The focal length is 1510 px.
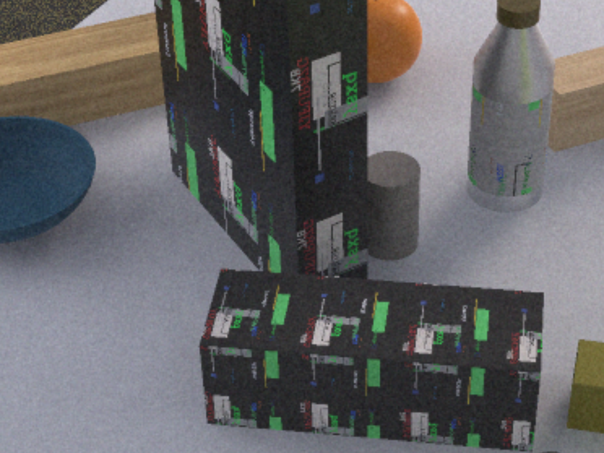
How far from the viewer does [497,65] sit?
1.055 m

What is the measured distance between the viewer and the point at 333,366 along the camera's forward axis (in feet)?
3.011

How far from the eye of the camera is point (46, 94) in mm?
1202

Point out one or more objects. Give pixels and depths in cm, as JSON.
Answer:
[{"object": "cylinder", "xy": [393, 205], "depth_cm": 105.5}, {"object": "block", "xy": [73, 73], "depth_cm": 120.0}]

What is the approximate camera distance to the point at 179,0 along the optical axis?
103.5 cm

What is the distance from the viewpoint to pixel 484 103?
107.5 centimetres

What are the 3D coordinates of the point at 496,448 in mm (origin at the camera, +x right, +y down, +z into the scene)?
(122, 140, 944)

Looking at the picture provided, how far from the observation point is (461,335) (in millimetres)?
922

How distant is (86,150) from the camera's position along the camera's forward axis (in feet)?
3.745

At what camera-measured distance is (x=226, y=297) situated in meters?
0.955

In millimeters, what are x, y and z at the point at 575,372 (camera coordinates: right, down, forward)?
(171, 91, 937)
